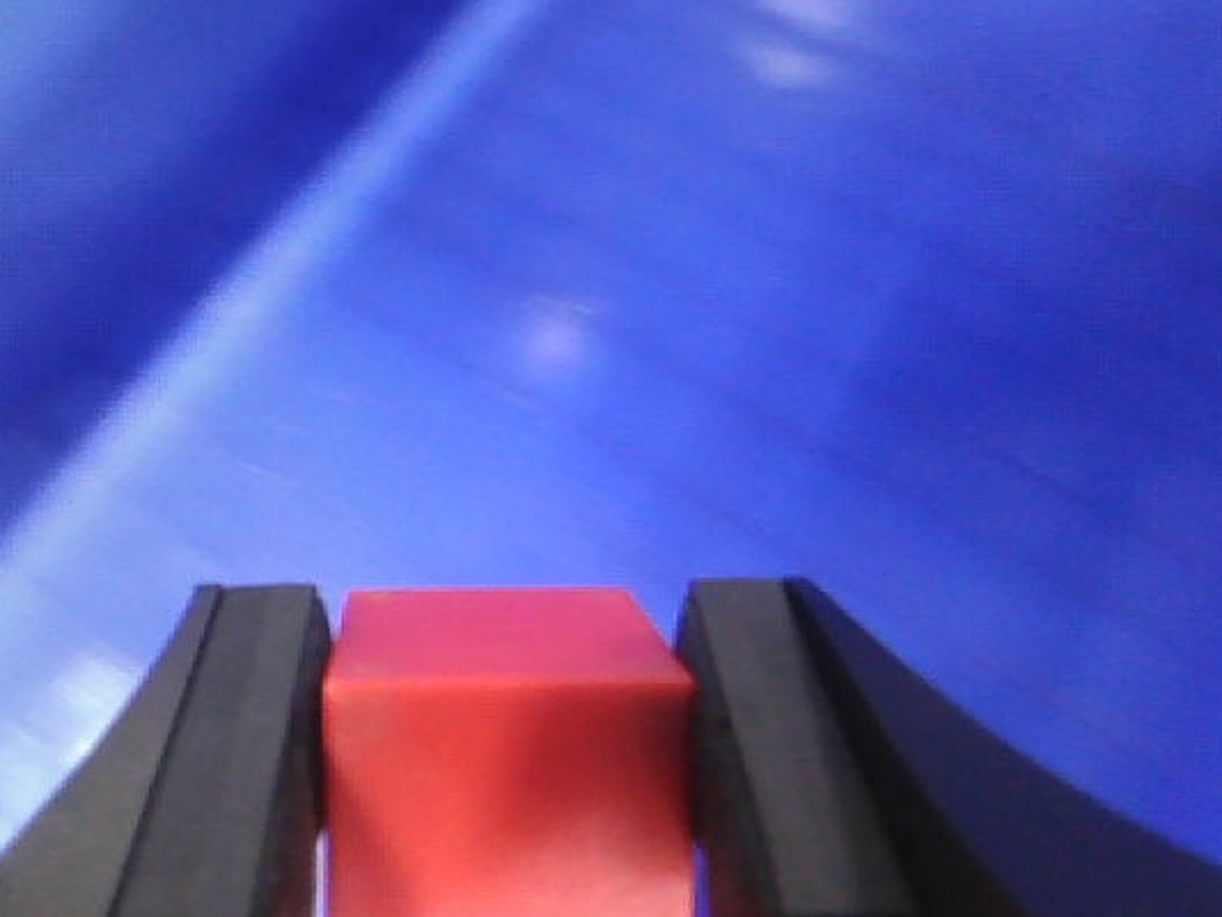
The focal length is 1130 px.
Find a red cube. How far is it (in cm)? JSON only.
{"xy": [505, 723], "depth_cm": 10.3}
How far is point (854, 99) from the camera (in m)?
0.422
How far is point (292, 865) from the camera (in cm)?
8.5
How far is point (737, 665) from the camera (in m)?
0.099
